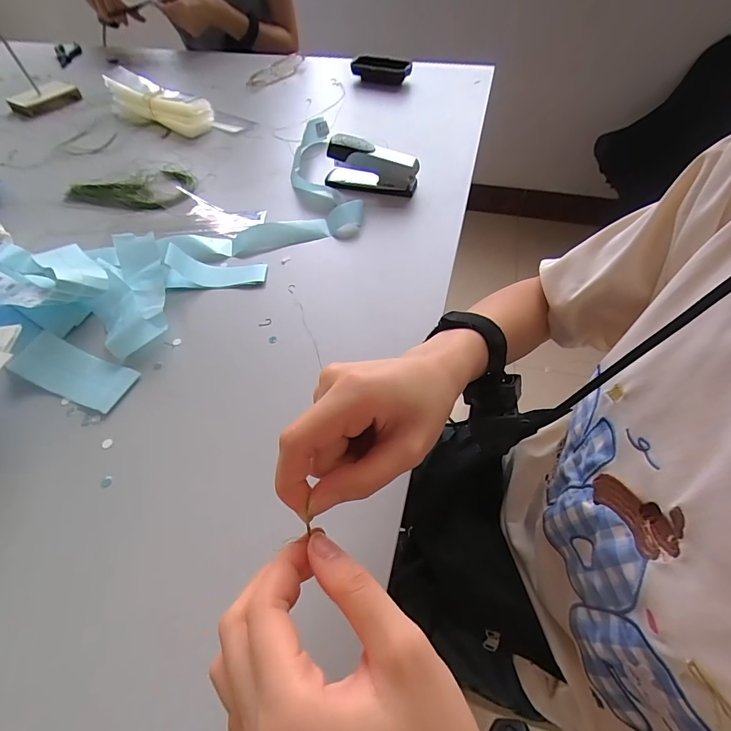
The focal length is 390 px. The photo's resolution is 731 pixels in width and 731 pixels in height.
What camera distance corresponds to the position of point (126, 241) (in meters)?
0.435

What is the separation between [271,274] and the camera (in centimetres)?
43.6

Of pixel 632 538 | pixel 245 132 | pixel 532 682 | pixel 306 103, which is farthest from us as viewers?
pixel 306 103

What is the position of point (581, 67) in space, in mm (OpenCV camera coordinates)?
(660, -911, 1202)

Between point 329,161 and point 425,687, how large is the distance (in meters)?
0.544

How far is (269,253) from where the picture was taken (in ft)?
1.496

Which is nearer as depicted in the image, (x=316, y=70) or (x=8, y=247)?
(x=8, y=247)

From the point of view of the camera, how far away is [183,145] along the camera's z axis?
2.023 feet

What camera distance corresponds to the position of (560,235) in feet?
5.320

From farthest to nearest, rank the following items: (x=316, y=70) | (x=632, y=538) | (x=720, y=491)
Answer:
1. (x=316, y=70)
2. (x=632, y=538)
3. (x=720, y=491)

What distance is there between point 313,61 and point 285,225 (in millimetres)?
577

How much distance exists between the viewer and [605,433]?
0.819 ft

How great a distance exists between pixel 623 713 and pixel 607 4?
1.575 meters

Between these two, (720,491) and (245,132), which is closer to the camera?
(720,491)

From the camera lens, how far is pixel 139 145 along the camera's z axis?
0.601 metres

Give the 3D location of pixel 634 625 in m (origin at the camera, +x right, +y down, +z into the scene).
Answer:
(0.144, 0.140, 0.211)

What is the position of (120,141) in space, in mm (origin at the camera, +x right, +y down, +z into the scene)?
(-380, -347, 609)

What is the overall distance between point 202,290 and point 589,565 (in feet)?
1.369

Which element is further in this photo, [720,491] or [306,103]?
[306,103]

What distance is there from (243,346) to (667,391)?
0.339 metres

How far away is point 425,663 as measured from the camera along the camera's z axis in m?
0.135

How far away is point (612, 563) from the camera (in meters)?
0.225

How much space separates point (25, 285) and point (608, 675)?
1.977 feet
